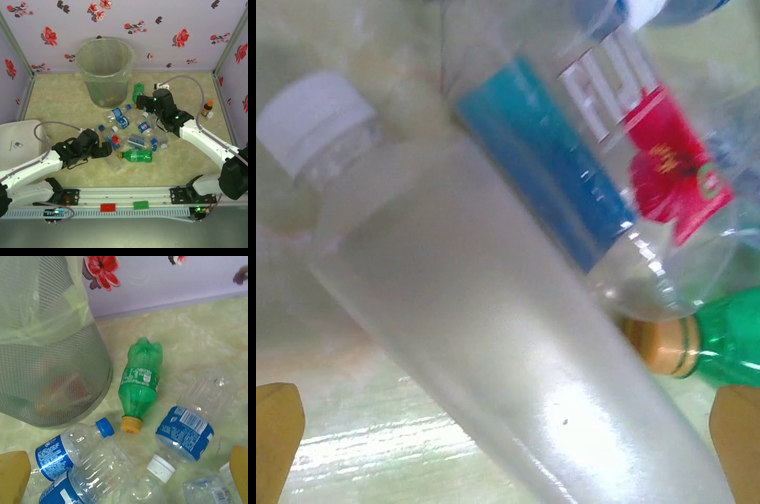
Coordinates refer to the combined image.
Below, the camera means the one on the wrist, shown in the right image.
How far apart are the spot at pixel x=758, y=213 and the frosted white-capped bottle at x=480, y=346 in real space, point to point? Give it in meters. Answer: Approximately 0.140 meters.
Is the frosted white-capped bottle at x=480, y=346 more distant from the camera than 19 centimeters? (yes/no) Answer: no
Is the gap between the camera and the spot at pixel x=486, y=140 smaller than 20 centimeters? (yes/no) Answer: yes
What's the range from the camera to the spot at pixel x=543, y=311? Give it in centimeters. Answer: 11.4 centimeters.
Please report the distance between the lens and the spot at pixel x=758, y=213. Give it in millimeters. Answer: The spot at pixel x=758, y=213 sits about 177 millimeters away.
